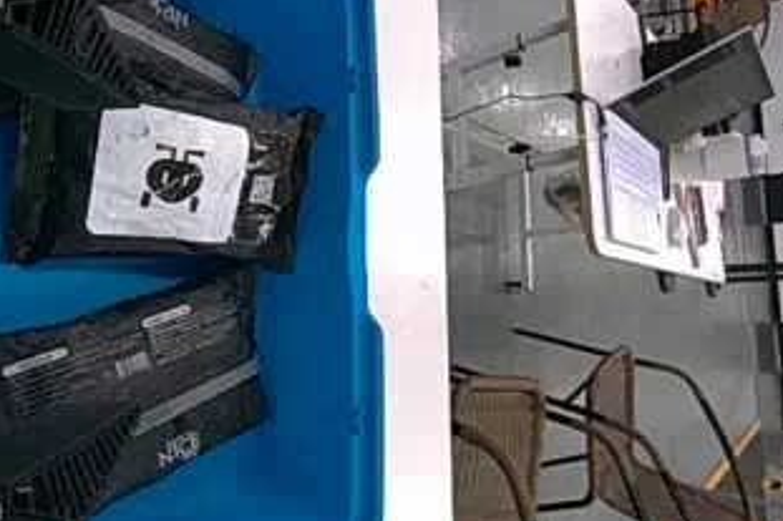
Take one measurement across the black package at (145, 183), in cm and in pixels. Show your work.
Real size ≈ 12.9 cm
Edges: (15, 179), (302, 188)
Apparent size = sqrt((302 - 15)^2 + (188 - 179)^2) = 287 px
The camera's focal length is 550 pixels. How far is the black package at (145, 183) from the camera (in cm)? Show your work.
Depth = focal length * real size / apparent size = 550 * 12.9 / 287 = 24.7 cm
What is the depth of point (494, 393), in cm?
119.9
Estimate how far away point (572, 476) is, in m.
2.552
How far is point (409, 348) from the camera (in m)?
0.431
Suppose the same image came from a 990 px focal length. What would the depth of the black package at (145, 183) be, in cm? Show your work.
Depth = focal length * real size / apparent size = 990 * 12.9 / 287 = 44.5 cm
